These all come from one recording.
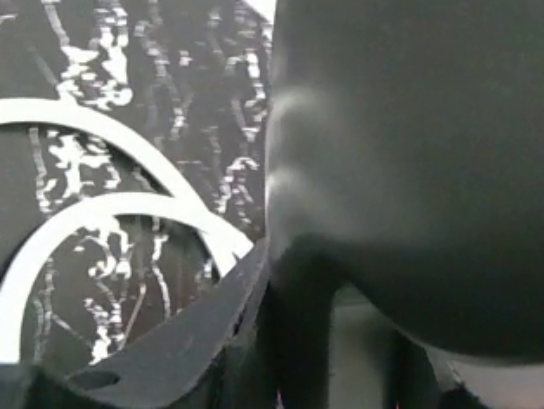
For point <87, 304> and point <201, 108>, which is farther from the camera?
Point <201, 108>
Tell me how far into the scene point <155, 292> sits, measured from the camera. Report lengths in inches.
~18.3 in
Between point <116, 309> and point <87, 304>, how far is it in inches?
~0.8 in
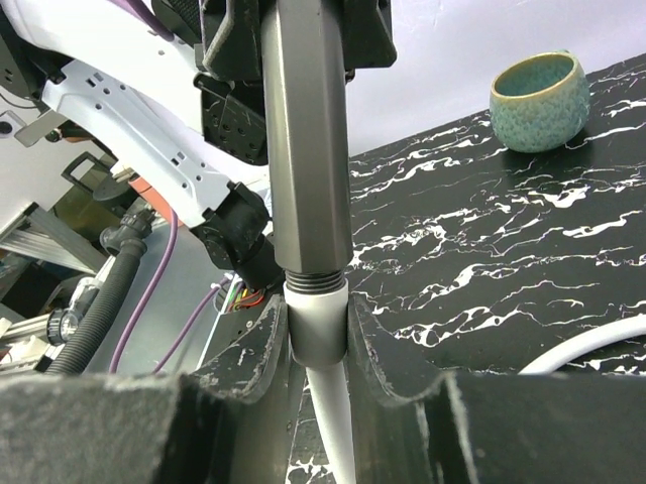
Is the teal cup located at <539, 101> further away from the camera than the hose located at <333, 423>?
Yes
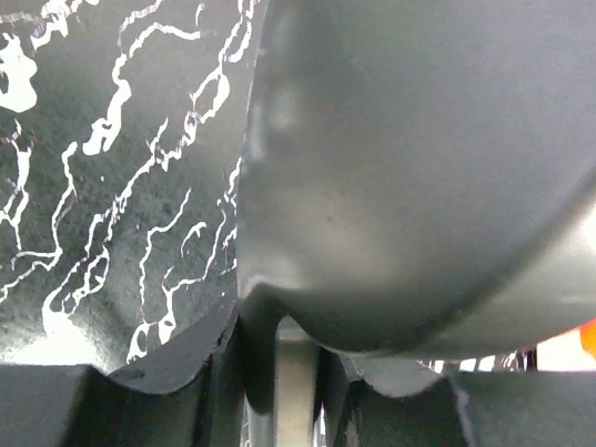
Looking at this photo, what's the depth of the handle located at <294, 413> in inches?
~3.8 in
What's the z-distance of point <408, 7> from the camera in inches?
~2.4 in
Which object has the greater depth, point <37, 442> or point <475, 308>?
Point <475, 308>
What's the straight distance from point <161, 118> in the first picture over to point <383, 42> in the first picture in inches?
~18.9 in
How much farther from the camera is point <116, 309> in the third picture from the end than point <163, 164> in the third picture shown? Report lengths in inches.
5.9 in
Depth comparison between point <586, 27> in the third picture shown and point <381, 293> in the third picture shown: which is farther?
Point <381, 293> in the third picture shown
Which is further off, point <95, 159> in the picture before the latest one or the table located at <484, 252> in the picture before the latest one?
Point <95, 159> in the picture before the latest one
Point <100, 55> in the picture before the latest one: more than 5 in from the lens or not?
Yes
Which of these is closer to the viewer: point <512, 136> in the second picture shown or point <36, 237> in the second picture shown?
Point <512, 136> in the second picture shown
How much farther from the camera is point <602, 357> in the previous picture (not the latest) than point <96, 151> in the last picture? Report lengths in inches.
1.6 in
